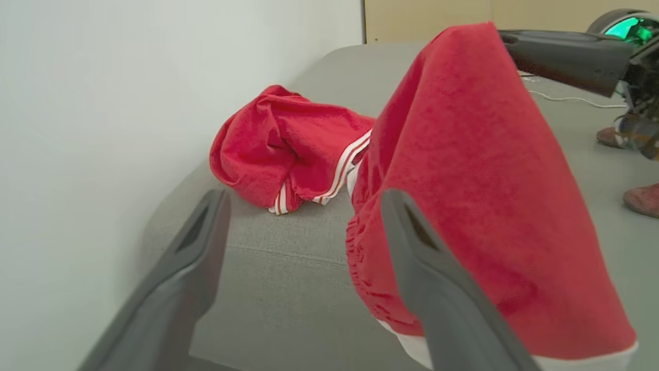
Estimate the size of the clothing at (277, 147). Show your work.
True size ≈ 17.2 cm
Edges: (222, 126), (345, 174)
Size in the image = √((345 - 222)² + (174 - 126)²) = 132 px
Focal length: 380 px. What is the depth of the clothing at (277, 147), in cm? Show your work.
Depth = focal length × true size / size in the image = 380 × 17.2 / 132 = 49.5 cm
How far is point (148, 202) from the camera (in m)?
0.636
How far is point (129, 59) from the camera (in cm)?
58.4
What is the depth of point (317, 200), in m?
0.477
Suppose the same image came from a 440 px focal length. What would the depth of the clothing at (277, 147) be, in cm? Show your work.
Depth = focal length × true size / size in the image = 440 × 17.2 / 132 = 57.3 cm
